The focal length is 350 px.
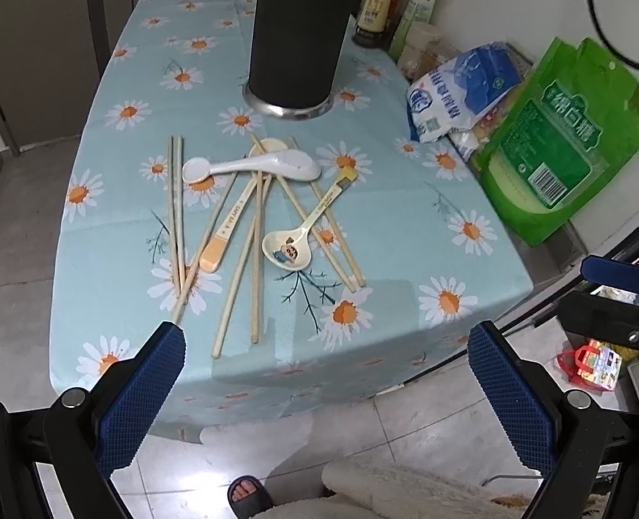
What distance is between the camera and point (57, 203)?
1.225 m

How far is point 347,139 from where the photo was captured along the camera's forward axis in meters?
0.395

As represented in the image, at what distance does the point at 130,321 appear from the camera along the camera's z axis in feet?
0.810

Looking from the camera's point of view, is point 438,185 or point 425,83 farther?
point 425,83

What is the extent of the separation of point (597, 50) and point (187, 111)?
464mm

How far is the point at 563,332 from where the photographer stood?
133.5 centimetres

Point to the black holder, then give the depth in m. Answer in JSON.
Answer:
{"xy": [297, 42], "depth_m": 0.316}

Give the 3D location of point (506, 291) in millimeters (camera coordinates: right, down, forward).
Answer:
(192, 36, 325)

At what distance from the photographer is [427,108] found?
415 millimetres

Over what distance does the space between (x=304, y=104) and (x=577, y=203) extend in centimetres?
33.6

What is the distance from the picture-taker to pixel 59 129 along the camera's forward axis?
1.320m

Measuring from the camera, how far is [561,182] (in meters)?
0.301

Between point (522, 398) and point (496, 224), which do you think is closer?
point (522, 398)

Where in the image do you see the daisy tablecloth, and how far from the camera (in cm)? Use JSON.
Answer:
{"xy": [442, 212], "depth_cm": 36.2}

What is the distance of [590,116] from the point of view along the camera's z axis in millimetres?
250

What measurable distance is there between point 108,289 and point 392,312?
242 mm

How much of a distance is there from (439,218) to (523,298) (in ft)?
0.436

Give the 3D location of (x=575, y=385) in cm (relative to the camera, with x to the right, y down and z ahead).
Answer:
(112.1, 59.5, 118.2)

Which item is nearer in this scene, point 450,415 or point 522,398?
point 522,398
